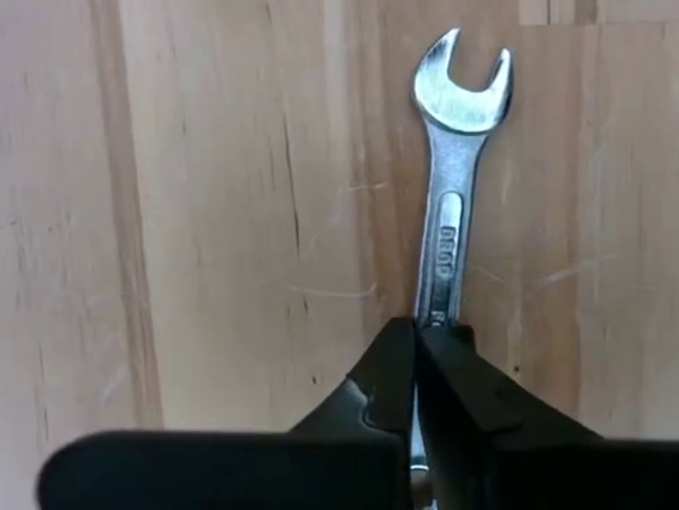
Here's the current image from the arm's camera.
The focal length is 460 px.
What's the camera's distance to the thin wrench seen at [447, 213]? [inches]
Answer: about 3.8 inches
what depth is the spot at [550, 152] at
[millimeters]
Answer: about 92 millimeters
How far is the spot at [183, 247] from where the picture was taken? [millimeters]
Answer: about 102 millimeters
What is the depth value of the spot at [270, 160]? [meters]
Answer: about 0.098 meters
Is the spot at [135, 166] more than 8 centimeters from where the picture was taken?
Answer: yep
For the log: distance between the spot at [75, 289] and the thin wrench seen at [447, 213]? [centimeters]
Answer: about 8.4 centimeters
